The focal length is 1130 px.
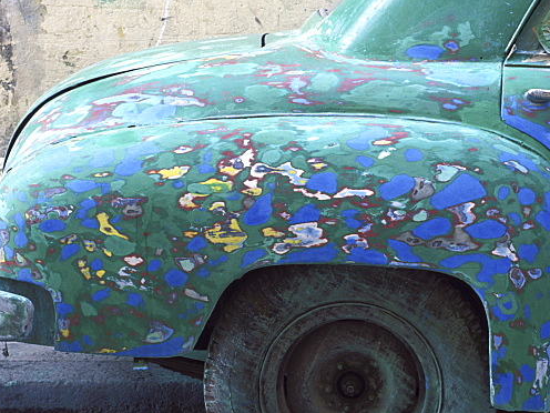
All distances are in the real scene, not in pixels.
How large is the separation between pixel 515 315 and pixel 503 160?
389 millimetres

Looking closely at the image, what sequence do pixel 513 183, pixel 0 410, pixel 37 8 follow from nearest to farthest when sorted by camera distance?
pixel 513 183 → pixel 0 410 → pixel 37 8

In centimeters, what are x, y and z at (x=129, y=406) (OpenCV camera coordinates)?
(-52, 72, 413)

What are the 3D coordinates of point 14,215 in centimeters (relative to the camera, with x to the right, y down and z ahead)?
(-66, 2, 295)

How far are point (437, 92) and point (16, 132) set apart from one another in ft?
4.37

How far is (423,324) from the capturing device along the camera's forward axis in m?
2.93

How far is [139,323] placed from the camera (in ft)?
9.58

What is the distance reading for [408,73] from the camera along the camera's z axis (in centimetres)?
297

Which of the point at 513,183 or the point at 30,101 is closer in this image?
the point at 513,183

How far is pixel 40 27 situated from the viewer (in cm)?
521

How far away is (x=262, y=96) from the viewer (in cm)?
298

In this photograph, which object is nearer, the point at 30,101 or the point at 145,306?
the point at 145,306

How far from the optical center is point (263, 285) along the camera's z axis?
2.96m

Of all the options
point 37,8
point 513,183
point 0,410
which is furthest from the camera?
point 37,8

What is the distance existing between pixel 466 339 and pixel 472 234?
1.03 feet

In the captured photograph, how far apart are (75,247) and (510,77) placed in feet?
3.93

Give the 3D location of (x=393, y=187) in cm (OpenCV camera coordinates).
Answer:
(29, -5, 280)

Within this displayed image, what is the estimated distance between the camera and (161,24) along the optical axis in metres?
5.19

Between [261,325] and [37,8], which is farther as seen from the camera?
[37,8]

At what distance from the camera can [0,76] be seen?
17.2 feet

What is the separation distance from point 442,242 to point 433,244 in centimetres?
3

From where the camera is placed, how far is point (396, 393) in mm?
3004

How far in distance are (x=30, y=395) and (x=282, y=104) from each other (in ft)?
5.93
